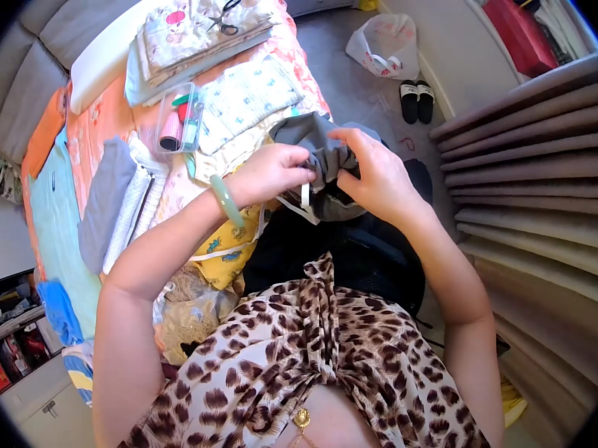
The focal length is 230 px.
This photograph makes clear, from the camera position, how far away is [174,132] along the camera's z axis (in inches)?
16.23

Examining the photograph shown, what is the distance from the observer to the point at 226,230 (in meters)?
0.49

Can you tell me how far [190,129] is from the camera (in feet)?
1.40

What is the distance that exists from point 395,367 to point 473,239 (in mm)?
1146

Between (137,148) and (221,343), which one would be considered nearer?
(221,343)

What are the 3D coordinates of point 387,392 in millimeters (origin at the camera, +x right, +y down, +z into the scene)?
(82, 157, 159)

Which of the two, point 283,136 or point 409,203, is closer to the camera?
point 409,203

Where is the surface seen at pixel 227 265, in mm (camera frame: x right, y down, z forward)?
(-162, 96, 500)

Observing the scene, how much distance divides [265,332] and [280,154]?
210mm

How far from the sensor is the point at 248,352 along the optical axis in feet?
0.67

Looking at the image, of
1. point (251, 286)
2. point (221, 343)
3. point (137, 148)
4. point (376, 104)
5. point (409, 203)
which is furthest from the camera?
point (376, 104)

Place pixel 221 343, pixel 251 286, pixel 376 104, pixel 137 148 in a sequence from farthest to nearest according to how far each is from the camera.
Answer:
pixel 376 104, pixel 137 148, pixel 251 286, pixel 221 343

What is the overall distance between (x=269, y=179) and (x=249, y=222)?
246 mm

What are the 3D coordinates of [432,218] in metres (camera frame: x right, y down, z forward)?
(0.166, -0.007, 0.251)

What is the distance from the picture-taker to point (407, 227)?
0.26 meters

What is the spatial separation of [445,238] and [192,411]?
0.33 m

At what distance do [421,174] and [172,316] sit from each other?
75.1cm

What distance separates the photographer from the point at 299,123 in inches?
16.70

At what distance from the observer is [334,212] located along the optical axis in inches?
14.82

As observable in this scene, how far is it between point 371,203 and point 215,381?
25.6cm

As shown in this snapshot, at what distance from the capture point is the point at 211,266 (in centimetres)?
49.0

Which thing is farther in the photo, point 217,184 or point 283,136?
point 283,136

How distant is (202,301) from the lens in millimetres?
480
